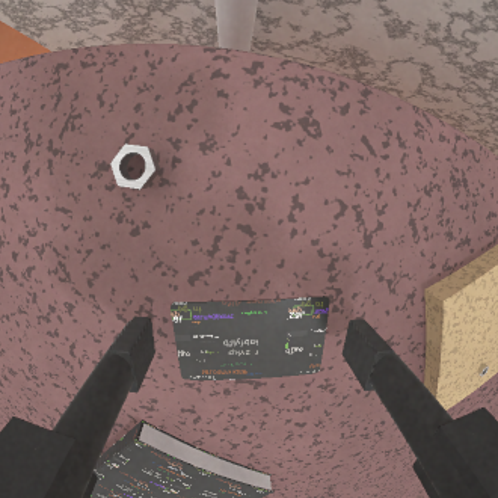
Measured at the fingertips, my distance to the book is 15.5 centimetres.
Relative to where the gripper currently aims, the box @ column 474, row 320 lies 15.2 centimetres to the right and 0.1 centimetres down.
The along-axis distance from the fingertips to the nut @ column 124, row 162 works out to 0.7 centimetres.
To be level with the card, the gripper must still advance 1.5 centimetres.
The lateral move that lines the hand up with the nut @ column 124, row 162 is 6.0 centimetres to the left.
To bring the tool in line with pixel column 8, row 166, nudge it left.
The box has a depth from the camera of 12.6 centimetres.
